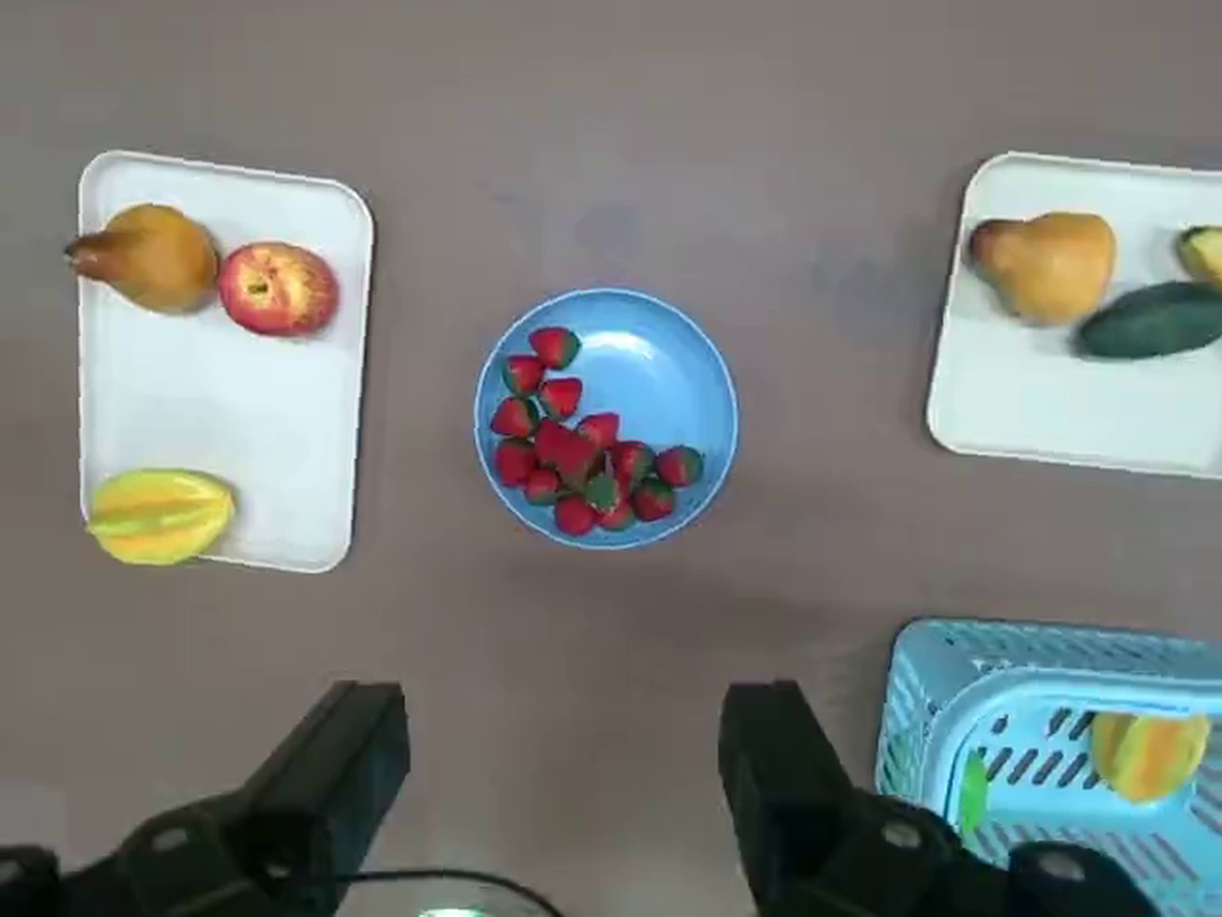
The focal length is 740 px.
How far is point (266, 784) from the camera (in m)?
0.100
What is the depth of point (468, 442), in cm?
58.5
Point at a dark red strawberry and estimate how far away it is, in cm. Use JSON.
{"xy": [558, 344], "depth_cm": 53.8}
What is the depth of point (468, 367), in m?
0.573
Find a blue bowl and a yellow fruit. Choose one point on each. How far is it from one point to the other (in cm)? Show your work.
Blue bowl: at (646, 367), depth ≈ 56.6 cm
Yellow fruit: at (159, 516), depth ≈ 54.5 cm
Difference in the image plane ≈ 38.0 cm
Depth difference = 56.6 - 54.5 = 2.1 cm
Total distance = sqrt(difference in the image plane^2 + depth difference^2) = sqrt(38.0^2 + 2.1^2) = 38.1 cm
